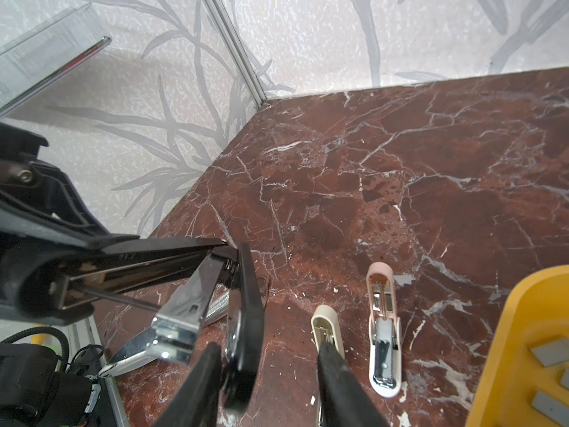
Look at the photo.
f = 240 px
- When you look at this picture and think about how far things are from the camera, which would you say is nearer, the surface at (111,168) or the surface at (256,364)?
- the surface at (256,364)
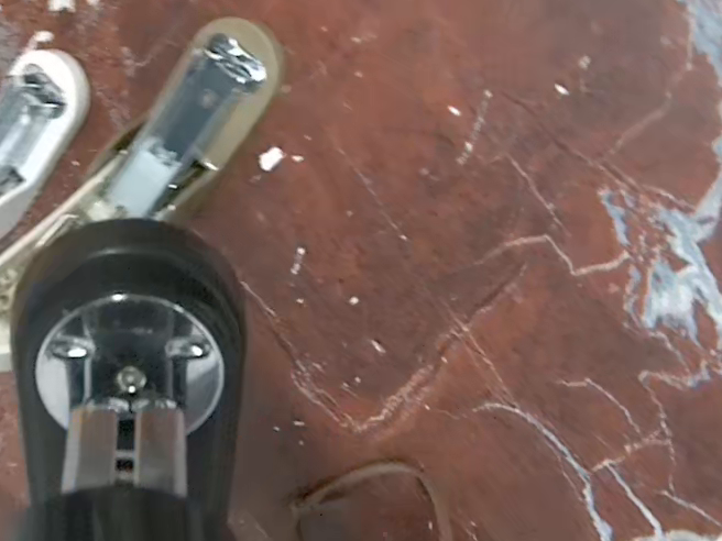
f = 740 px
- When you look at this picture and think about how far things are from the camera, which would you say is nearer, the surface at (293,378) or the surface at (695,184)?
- the surface at (695,184)
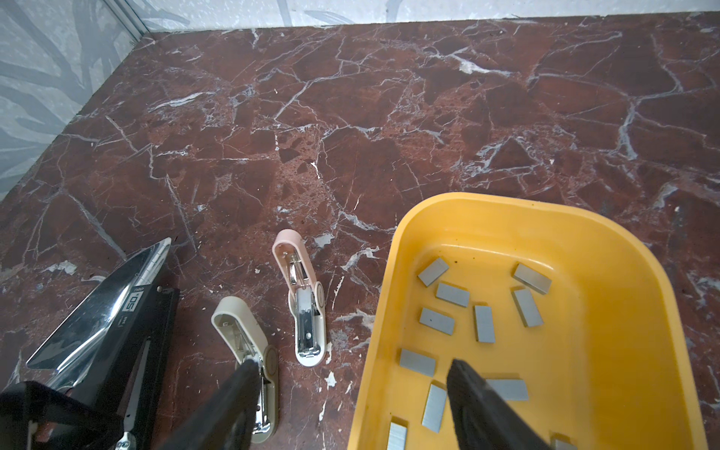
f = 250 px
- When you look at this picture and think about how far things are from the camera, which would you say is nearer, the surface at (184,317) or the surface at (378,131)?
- the surface at (184,317)
